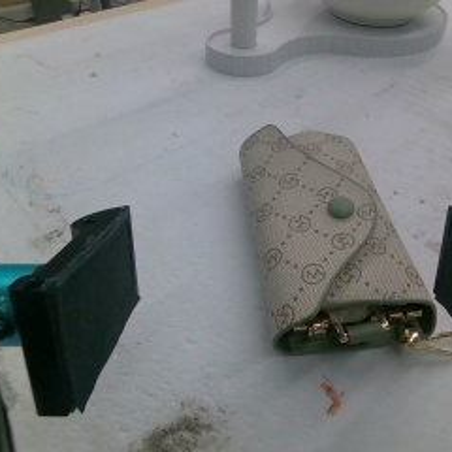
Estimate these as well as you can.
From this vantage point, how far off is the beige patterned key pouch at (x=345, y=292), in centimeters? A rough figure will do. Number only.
14
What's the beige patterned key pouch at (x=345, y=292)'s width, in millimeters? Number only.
57
